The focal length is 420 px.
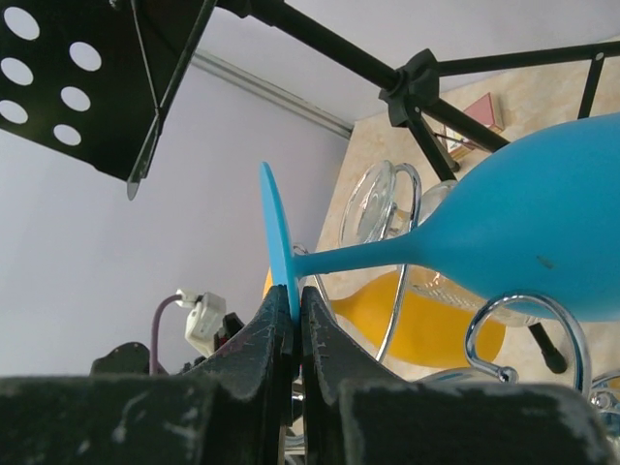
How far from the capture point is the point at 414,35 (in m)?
0.634

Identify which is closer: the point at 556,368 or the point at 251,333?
the point at 251,333

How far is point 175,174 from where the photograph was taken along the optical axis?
0.912m

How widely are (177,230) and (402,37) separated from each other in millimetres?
593

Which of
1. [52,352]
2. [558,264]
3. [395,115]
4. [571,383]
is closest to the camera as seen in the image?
[558,264]

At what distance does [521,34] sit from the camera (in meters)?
0.555

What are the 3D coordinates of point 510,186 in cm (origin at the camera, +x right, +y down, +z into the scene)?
(5.9, -1.4, 12.4)

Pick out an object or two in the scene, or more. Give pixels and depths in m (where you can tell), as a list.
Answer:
- blue wine glass (595,223)
- wine glass rack (518,315)
- orange glass (420,334)
- music stand (23,78): 0.320 m

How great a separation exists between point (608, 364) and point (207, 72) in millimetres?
881

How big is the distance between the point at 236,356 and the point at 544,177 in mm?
98

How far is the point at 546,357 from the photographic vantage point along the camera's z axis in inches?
16.81

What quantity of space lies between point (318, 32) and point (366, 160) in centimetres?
60.5

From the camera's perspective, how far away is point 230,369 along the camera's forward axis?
0.251 feet

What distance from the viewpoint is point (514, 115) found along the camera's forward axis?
0.597 metres

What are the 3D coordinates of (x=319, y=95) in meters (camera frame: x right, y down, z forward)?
(0.021, -0.311, 0.952)

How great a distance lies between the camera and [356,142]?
992 millimetres

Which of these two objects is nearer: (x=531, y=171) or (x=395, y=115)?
(x=531, y=171)

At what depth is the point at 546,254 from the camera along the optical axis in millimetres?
119
